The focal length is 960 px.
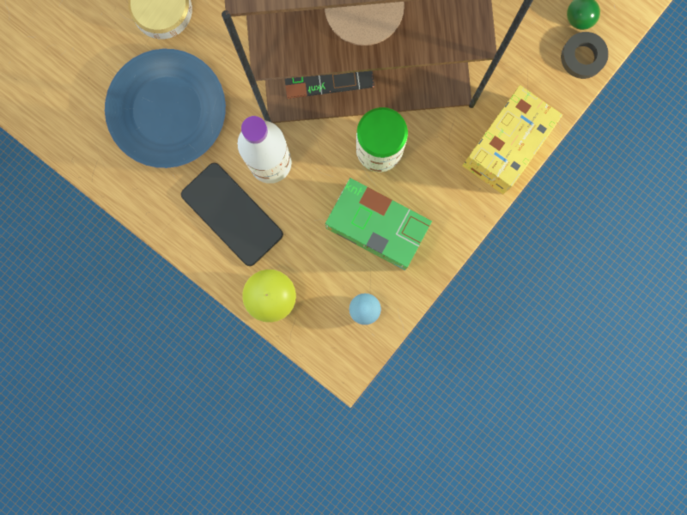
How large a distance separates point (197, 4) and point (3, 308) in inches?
36.05

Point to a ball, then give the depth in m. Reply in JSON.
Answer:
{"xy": [583, 14], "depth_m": 1.326}

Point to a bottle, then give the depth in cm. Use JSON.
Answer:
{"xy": [264, 149], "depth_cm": 118.2}

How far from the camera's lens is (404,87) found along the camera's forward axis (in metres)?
1.36

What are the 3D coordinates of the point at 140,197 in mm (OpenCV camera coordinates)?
(-286, -84, 1356)

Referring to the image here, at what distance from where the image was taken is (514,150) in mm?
1282

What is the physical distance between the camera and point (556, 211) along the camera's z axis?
1995mm

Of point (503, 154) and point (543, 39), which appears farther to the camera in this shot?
point (543, 39)

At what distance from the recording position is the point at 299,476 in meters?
1.96

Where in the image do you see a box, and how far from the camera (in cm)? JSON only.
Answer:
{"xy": [377, 224], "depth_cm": 128.3}

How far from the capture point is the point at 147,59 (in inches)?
53.36

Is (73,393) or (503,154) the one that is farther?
(73,393)

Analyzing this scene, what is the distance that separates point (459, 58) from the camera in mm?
1122

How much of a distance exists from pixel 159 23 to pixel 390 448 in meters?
1.01

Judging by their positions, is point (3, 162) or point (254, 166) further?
point (3, 162)

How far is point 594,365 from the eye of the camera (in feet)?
6.47

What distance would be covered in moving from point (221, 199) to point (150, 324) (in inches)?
27.96

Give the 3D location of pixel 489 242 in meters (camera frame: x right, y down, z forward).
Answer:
(0.301, -0.031, 1.991)

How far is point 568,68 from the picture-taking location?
1349 millimetres

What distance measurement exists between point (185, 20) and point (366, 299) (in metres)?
0.47
